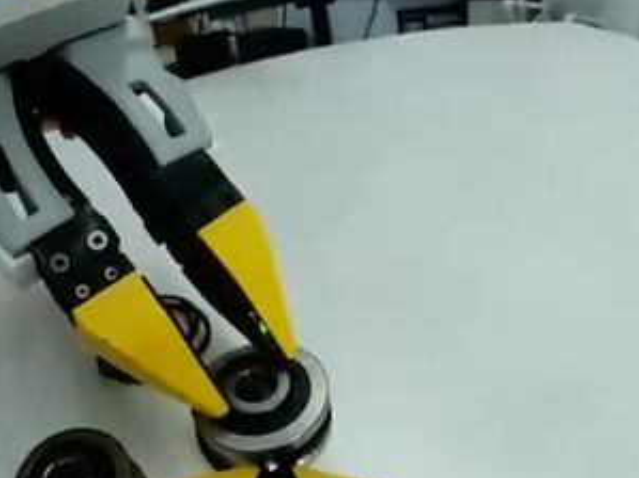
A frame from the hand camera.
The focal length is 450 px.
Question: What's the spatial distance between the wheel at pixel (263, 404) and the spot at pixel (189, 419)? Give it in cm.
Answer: 3.8 centimeters.

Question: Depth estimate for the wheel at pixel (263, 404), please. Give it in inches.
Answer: 4.8 inches.

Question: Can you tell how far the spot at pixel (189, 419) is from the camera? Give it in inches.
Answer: 5.6 inches.

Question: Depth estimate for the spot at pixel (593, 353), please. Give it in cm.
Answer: 14.8 centimeters.

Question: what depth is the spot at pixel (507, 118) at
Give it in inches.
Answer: 13.8 inches.

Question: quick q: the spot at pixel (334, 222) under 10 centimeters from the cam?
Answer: No.

